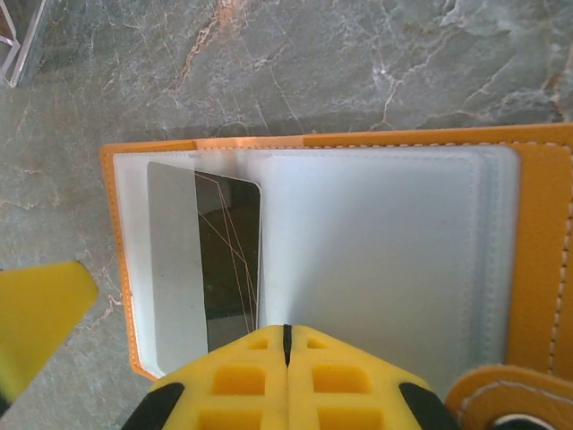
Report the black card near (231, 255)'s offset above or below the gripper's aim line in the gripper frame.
Up by 0.4 inches
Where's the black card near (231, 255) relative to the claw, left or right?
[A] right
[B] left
B
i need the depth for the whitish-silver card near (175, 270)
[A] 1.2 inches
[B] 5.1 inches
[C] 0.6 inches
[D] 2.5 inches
B
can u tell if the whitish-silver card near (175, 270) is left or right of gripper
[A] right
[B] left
B
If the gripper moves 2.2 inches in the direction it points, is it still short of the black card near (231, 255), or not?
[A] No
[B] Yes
A
